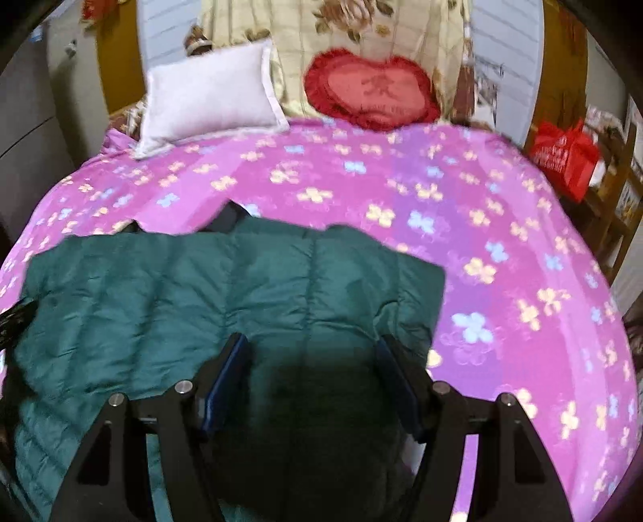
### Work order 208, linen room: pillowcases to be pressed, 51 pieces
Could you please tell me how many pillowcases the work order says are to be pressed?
The work order lists 51 pieces to be pressed.

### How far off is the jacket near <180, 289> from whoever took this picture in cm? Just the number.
13.8

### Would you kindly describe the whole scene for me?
A dark green quilted garment is spread over a pink and purple floral bedspread, with black gripper jaws at the lower edge of the view. Two cushions rest at the far end in front of a patterned curtain or cloth. A red bag is near a wooden shelf or rack on the right.

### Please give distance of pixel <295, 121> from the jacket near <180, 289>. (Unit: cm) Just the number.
68.3

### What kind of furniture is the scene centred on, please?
A bed in a bedroom

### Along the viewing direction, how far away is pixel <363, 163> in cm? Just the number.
38.5

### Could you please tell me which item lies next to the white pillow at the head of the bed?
A red heart-shaped cushion with a ruffled edge lies to the right of the white pillow.

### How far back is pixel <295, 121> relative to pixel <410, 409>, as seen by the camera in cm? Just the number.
56.4

